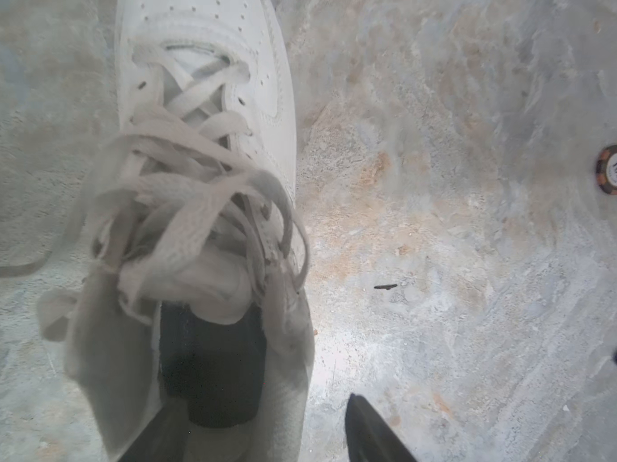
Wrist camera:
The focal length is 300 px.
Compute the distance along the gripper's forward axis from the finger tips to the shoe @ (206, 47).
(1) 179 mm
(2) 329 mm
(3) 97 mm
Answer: 3
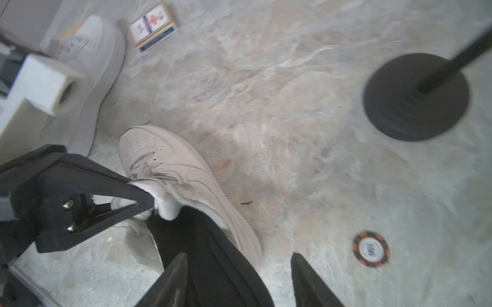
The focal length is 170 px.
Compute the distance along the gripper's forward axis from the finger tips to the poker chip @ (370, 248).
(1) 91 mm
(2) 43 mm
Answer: 1
